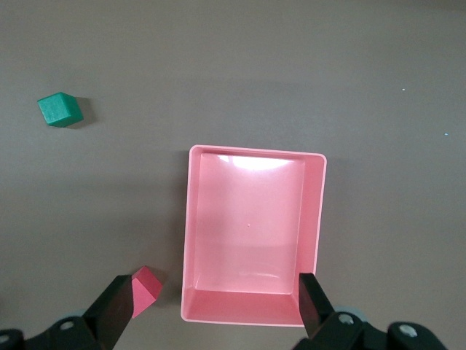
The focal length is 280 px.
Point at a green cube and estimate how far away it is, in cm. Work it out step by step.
Location: (60, 109)
Edge pixels: (54, 94), (66, 125)
Size in pixels = sqrt((66 - 54)^2 + (125 - 94)^2) = 33 px
Real size: about 6.1 cm
Depth = focal length * real size / size in pixels = 280 * 6.1 / 33 = 51.8 cm
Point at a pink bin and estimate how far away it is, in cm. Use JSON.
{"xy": [255, 207], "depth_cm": 59.2}
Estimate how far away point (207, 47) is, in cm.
56.4
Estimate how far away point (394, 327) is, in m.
0.097
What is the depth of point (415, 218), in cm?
60.4
